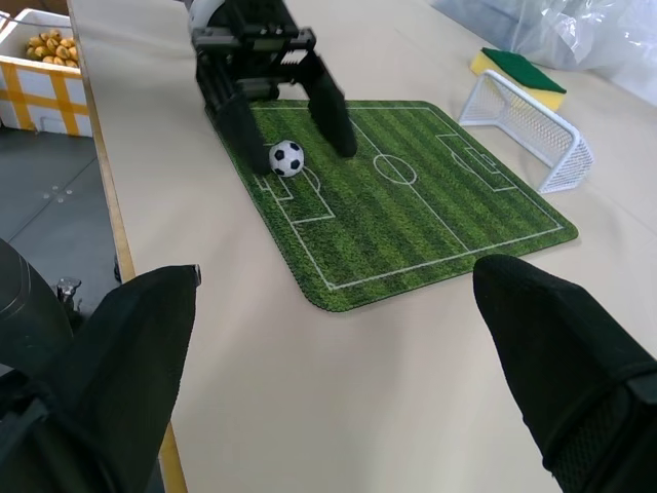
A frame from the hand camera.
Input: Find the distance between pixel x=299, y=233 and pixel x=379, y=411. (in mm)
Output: Going straight from pixel x=299, y=233 to pixel x=379, y=411 covers 101 millimeters.
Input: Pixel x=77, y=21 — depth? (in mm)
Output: Seen from the camera, pixel x=77, y=21 lies at a depth of 337 millimeters.
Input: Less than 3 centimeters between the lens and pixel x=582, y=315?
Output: No.
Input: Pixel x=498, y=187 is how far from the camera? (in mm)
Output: Relative to the camera, pixel x=498, y=187 sits at a depth of 320 millimeters.
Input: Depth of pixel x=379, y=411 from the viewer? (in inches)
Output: The distance between the lens and pixel x=379, y=411 is 6.4 inches.
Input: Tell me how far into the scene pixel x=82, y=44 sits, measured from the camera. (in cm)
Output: Pixel x=82, y=44 has a depth from the camera of 31.2 centimeters.
